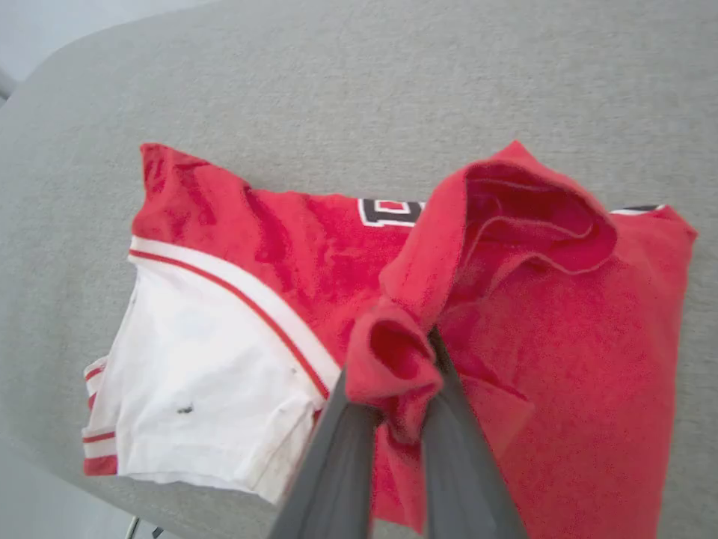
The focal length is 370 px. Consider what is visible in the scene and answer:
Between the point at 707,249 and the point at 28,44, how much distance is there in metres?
1.21

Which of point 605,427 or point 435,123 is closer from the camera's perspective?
point 605,427

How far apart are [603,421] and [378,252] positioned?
12.5 cm

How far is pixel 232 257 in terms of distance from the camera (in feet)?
0.70

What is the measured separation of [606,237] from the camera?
0.439 ft

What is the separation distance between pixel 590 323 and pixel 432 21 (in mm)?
250

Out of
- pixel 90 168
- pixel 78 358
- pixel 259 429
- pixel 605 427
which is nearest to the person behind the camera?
pixel 605 427

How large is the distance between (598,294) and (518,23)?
0.20m

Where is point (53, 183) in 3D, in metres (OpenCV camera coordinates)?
(-0.275, -0.077, 0.364)

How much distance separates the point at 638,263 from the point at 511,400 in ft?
0.26

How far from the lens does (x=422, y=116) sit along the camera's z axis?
226 millimetres

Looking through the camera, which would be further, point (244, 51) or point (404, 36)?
point (244, 51)

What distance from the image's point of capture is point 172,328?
0.22m

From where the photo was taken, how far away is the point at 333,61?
0.29m

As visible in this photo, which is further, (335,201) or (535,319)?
(335,201)

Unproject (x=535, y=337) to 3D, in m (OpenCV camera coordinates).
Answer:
(0.075, 0.029, 0.148)

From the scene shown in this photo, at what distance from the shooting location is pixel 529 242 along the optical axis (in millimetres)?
143

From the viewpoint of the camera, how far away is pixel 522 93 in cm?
20.7

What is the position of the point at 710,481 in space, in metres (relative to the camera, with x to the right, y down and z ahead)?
(0.130, 0.078, 0.113)

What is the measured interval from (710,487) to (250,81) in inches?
14.97

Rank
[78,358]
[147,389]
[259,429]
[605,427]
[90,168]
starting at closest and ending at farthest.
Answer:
[605,427], [259,429], [147,389], [78,358], [90,168]

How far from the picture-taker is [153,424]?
8.14 inches

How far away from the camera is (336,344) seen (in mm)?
174
